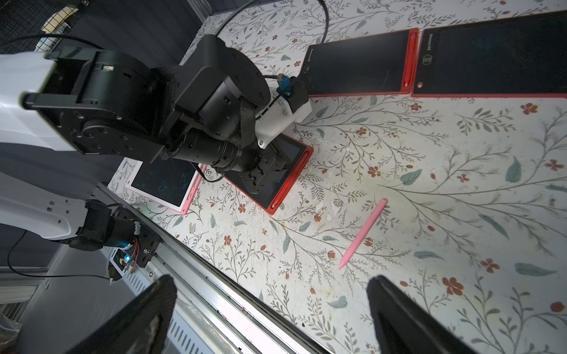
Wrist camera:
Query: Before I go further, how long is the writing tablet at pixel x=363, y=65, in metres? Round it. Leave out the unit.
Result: 0.22
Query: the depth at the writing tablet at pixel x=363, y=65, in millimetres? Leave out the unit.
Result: 393
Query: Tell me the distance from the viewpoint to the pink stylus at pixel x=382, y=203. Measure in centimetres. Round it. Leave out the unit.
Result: 30
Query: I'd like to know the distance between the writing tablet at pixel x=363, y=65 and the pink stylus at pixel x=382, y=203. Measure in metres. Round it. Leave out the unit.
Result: 0.26
